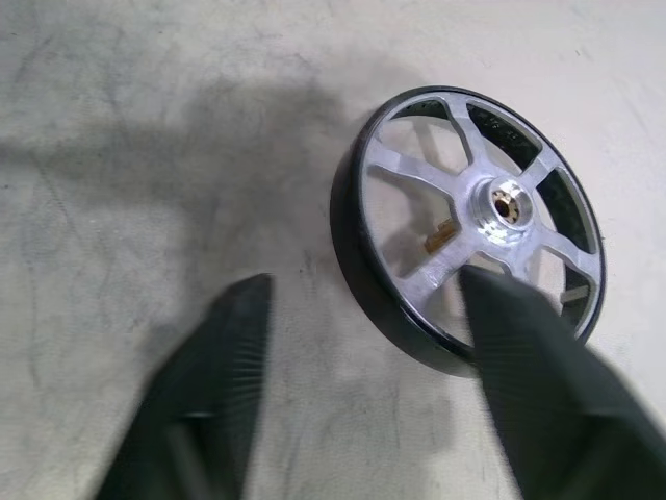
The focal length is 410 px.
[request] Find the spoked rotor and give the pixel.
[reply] <468, 226>
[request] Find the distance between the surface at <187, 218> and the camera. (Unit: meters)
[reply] Approximately 0.112m
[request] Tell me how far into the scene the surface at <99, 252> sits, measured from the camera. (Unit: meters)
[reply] Approximately 0.102m
